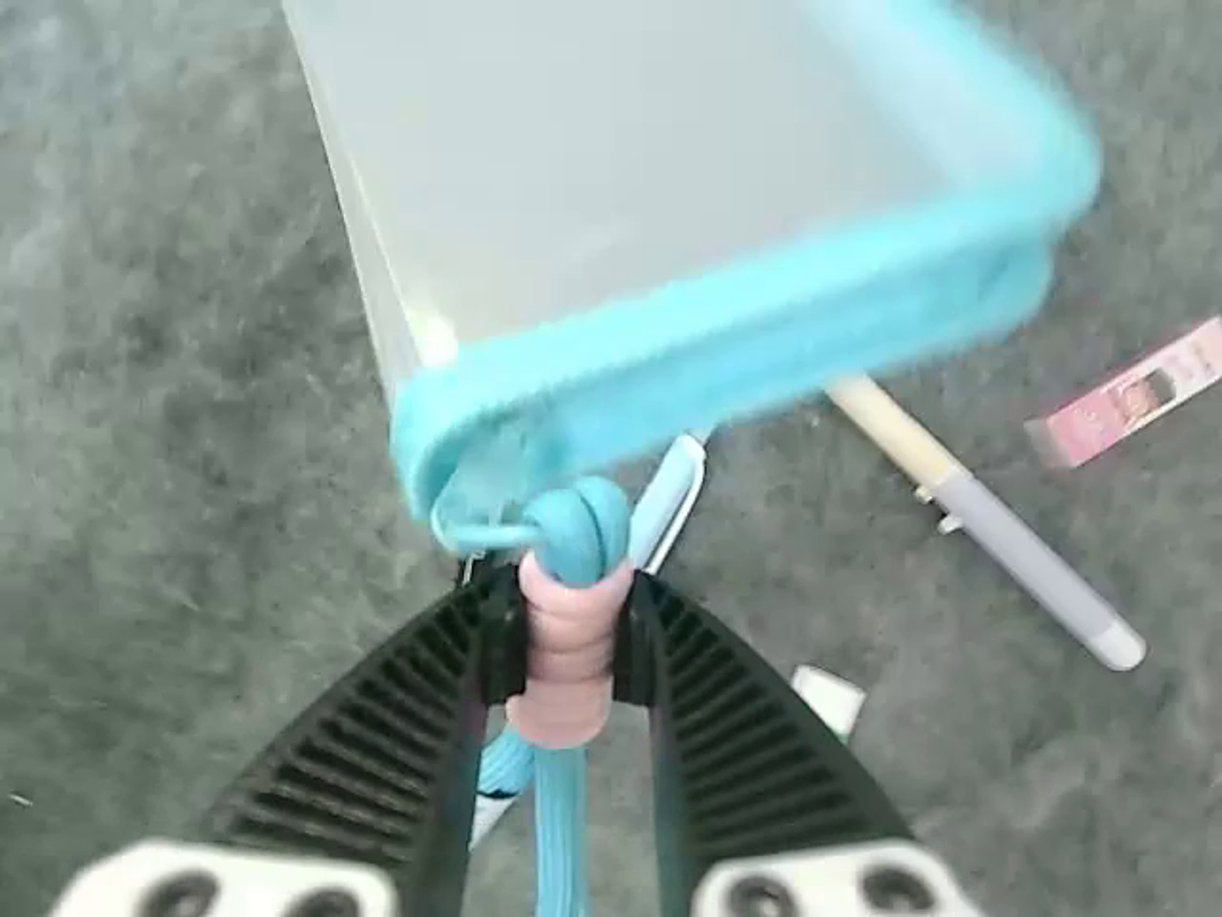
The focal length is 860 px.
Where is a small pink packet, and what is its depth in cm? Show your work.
Location: (1127, 392)
Edge pixels: (1122, 370), (1151, 422)
Apparent size = sqrt((1151 - 1122)**2 + (422 - 370)**2) = 60 px
True size ~ 1.7 cm
Distance = focal length * true size / apparent size = 860 * 1.7 / 60 = 24.4 cm
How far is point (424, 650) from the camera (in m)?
0.11
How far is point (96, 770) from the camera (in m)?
0.24
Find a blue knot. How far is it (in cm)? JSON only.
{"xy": [571, 526], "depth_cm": 11.6}
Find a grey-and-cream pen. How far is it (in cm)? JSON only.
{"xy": [984, 526], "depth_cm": 25.1}
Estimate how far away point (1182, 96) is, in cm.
26.5
